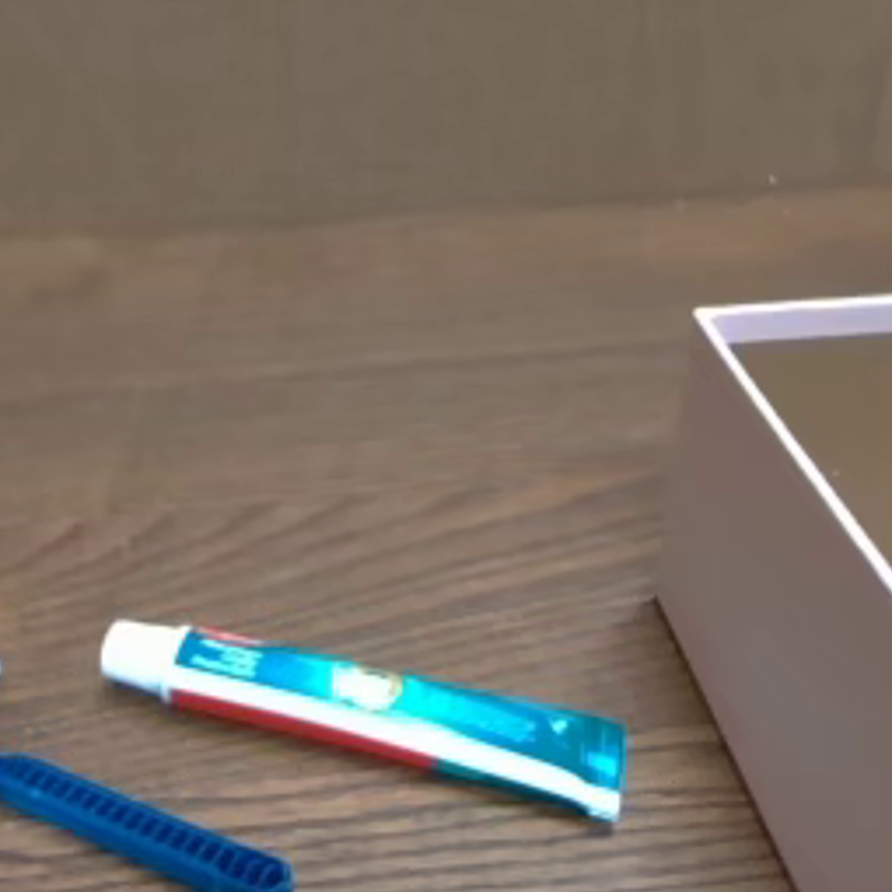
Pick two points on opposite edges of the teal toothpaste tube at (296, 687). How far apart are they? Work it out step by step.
Real size ≈ 14.4 cm
Edge pixels: (105, 637), (619, 773)
Size in the image = √((619 − 105)² + (773 − 637)²) = 532 px
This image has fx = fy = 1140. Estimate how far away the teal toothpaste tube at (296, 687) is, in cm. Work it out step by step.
Depth = focal length × real size / size in the image = 1140 × 14.4 / 532 = 30.9 cm
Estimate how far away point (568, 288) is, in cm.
54.9
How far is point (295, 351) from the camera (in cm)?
49.5
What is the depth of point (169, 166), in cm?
58.8
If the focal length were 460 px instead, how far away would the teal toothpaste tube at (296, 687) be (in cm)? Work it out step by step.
Depth = focal length × real size / size in the image = 460 × 14.4 / 532 = 12.5 cm
